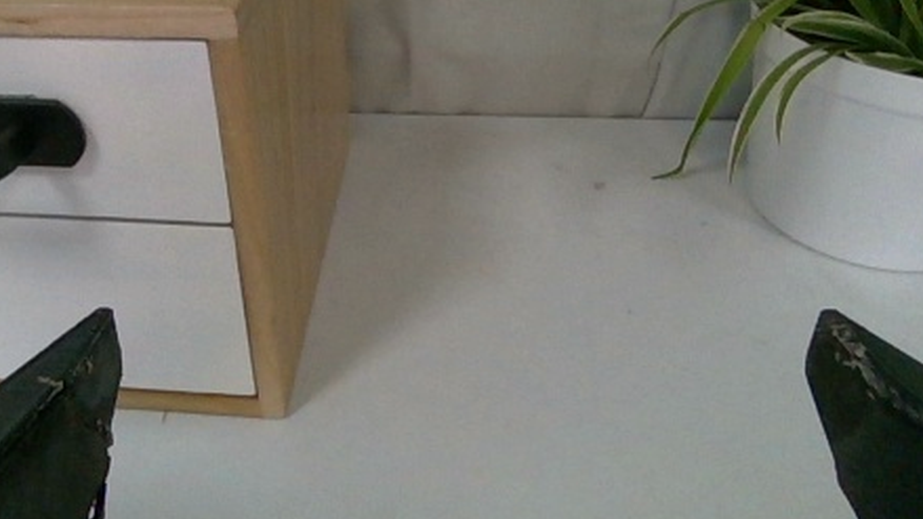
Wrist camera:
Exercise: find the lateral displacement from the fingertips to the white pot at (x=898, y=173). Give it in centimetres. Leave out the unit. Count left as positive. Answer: -27.2
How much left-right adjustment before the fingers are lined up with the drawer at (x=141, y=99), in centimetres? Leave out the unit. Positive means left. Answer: 9.6
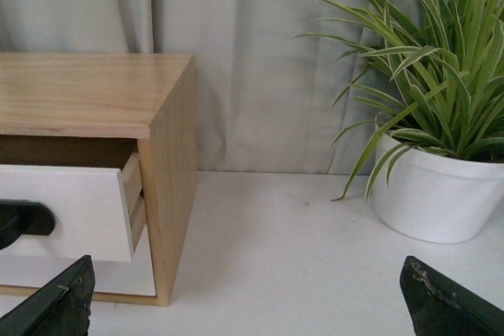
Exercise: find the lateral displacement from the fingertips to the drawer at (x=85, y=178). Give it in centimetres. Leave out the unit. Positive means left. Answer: 9.3
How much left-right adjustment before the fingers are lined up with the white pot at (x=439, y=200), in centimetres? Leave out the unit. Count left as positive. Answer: -27.4
